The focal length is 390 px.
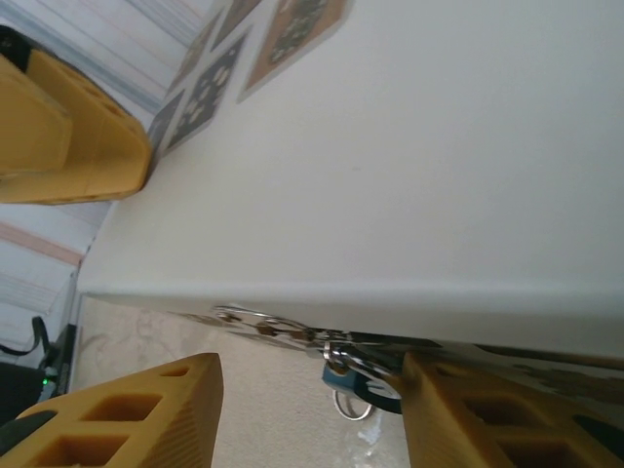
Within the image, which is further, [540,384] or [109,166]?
[109,166]

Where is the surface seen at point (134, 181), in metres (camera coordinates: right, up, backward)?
(-0.060, 0.017, -0.131)

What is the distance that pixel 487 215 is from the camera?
0.103 ft

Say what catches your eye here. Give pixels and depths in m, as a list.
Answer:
- blue padlock (354, 383): 0.098 m

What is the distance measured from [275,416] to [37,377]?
355mm

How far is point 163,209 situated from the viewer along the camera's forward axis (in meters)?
0.103

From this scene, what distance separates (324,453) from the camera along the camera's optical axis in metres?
0.132

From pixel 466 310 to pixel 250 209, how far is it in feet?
0.140

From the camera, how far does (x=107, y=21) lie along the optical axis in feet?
1.782

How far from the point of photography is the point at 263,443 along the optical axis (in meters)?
0.155

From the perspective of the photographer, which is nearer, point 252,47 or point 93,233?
point 252,47

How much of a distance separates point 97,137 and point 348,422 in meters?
0.131

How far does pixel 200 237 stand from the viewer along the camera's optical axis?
0.253 feet

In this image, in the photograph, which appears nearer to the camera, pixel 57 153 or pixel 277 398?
pixel 57 153

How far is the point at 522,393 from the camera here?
0.232ft

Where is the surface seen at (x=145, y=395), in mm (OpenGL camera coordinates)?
(-31, -31, -72)

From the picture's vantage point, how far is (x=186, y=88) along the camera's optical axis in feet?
0.501
